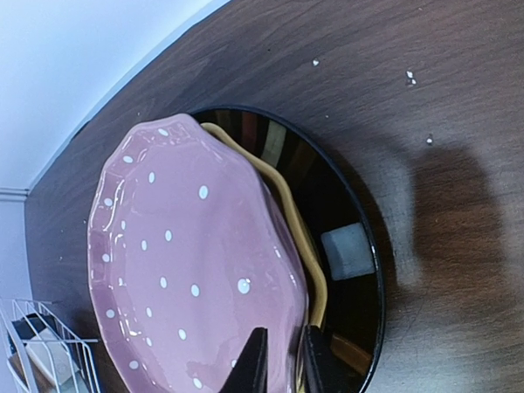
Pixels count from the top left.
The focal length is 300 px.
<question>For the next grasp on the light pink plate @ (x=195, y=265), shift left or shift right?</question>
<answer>left</answer>
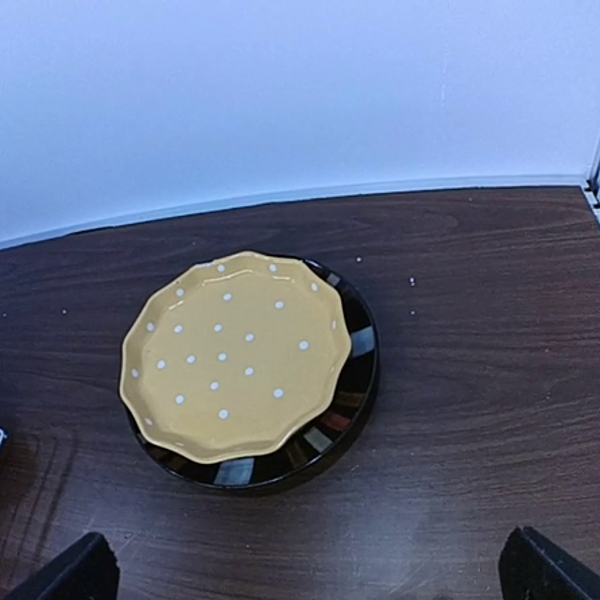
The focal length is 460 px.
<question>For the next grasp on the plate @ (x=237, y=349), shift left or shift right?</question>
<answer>left</answer>
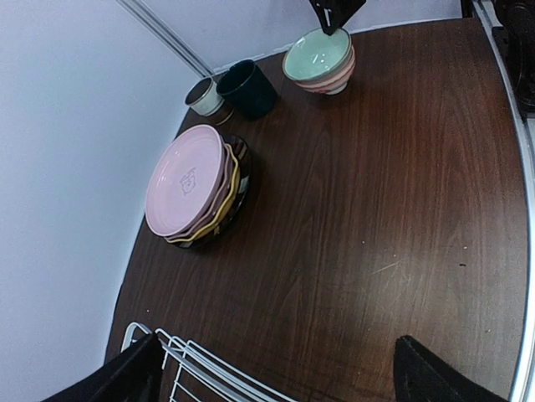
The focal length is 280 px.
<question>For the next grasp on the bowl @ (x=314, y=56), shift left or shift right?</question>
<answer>right</answer>
